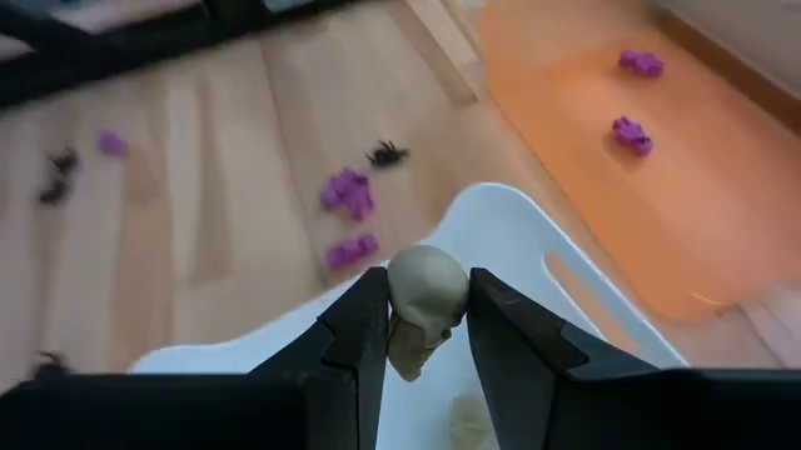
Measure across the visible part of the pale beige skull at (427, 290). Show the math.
Actual size ≈ 2.9 cm
Opposite edges: (427, 245), (429, 356)
Size in the image = √((429 − 427)² + (356 − 245)²) = 111 px
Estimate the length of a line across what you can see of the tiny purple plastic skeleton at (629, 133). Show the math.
Actual size ≈ 3.3 cm
Opposite edges: (613, 122), (651, 148)
Size in the image = √((651 − 613)² + (148 − 122)²) = 46 px
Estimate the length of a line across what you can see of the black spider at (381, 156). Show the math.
Actual size ≈ 2.5 cm
Opposite edges: (371, 164), (396, 146)
Size in the image = √((396 − 371)² + (164 − 146)²) = 31 px
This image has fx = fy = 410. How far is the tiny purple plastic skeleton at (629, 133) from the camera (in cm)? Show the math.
Distance from the camera = focal length × actual size / size in the image = 410 × 3.3 / 46 = 29.4 cm
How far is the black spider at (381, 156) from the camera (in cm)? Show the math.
Distance from the camera = focal length × actual size / size in the image = 410 × 2.5 / 31 = 33.1 cm
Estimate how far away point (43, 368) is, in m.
0.25
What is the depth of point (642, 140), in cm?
28.9
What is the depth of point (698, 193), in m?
0.27
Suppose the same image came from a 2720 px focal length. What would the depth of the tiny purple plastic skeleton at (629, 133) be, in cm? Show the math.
Distance from the camera = focal length × actual size / size in the image = 2720 × 3.3 / 46 = 195.1 cm
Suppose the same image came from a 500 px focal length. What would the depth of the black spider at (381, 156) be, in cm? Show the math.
Distance from the camera = focal length × actual size / size in the image = 500 × 2.5 / 31 = 40.3 cm
